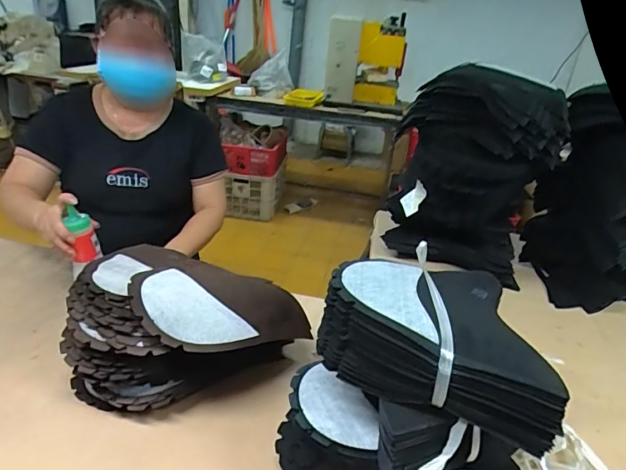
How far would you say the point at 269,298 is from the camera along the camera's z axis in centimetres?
67.1

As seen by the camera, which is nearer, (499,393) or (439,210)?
(499,393)

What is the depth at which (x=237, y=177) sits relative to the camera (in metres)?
2.184

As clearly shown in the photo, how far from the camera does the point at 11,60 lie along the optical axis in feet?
7.035

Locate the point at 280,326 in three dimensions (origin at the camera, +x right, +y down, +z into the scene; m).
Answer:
(-0.045, 0.129, 0.634)

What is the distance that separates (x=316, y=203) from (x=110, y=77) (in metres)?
1.443

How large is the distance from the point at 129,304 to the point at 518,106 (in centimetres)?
71.3

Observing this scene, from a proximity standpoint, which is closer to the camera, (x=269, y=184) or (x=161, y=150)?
(x=161, y=150)

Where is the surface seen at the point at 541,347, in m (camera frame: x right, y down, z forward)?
(0.392, 0.194, 0.770)

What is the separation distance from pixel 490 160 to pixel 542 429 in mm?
535

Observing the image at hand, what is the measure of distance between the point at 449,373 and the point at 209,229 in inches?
29.38

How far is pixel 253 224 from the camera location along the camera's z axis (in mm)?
2242

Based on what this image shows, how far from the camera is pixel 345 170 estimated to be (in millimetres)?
2891

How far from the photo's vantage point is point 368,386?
0.462 metres

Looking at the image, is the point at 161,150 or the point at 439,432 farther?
the point at 161,150

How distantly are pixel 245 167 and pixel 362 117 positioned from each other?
616 mm

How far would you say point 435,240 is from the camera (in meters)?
0.922

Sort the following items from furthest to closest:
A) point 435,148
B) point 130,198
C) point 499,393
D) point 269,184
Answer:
point 269,184, point 130,198, point 435,148, point 499,393

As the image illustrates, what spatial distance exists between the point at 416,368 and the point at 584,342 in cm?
53.5

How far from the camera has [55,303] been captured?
0.816m

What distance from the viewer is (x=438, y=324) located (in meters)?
0.449

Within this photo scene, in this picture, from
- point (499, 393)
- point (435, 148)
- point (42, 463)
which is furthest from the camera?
point (435, 148)

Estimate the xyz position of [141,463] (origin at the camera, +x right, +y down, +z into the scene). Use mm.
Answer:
(-216, 287, 564)
